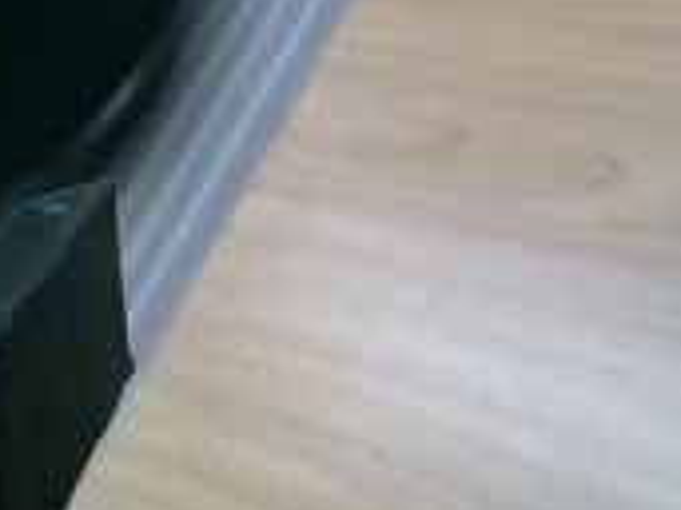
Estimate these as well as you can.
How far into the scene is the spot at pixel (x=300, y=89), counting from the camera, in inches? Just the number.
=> 10.1
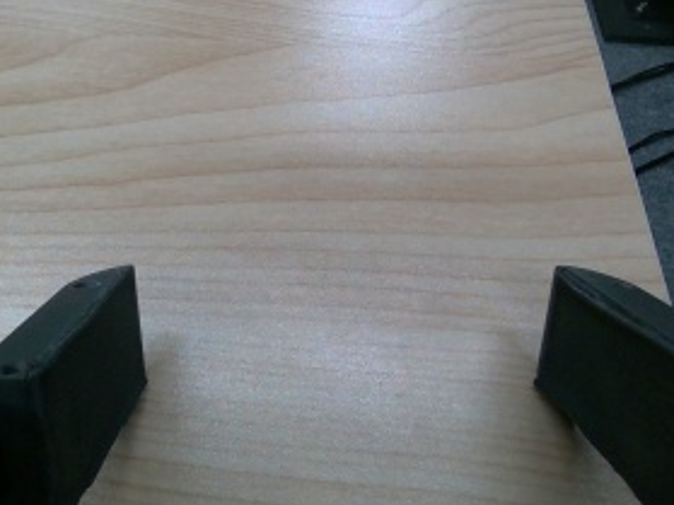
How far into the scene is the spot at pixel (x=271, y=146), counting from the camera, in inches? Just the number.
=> 5.2
